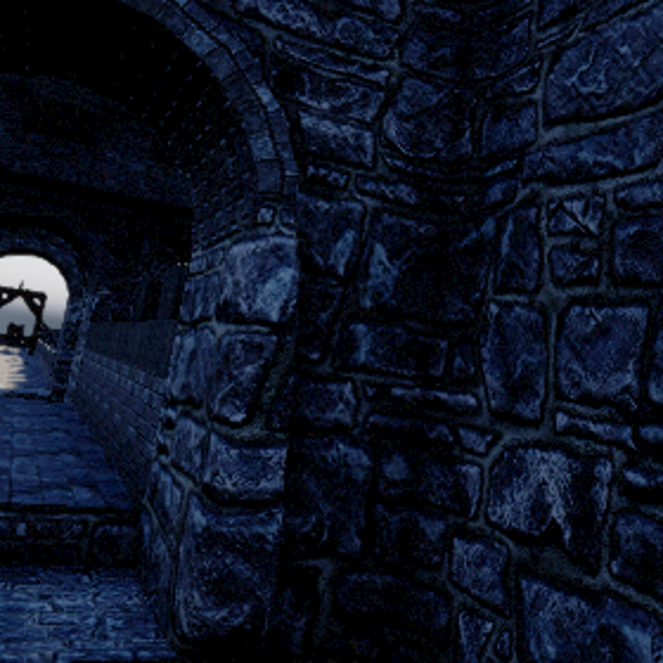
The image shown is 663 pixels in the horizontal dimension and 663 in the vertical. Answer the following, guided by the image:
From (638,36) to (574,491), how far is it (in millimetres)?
2665

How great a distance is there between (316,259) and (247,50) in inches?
63.1

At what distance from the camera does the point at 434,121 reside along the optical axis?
587 cm

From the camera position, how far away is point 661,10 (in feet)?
13.2

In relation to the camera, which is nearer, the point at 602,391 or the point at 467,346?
the point at 602,391

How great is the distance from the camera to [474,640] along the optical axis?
500cm

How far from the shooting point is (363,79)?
569 centimetres

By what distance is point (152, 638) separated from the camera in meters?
5.58

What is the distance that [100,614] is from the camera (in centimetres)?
590

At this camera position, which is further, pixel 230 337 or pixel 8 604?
pixel 8 604

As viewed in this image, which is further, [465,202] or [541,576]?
[465,202]

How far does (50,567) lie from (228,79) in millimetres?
4292

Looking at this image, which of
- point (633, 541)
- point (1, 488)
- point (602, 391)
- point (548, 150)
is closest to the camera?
point (633, 541)

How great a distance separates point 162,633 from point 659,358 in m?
3.86

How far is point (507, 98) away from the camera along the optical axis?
17.8ft

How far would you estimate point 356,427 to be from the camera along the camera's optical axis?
5.71 metres

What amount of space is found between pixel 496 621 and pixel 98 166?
1360 cm

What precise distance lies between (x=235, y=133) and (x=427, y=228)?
163 centimetres

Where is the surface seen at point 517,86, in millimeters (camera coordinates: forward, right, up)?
(5338, 1386, 1828)

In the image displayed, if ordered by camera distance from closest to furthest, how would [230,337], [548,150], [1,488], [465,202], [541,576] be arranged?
[541,576], [548,150], [230,337], [465,202], [1,488]

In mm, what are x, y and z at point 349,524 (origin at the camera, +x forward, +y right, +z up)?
(5704, 151, -1335)

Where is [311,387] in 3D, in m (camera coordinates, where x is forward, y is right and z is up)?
(5.58, -0.13, -0.36)

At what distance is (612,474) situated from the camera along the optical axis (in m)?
4.03
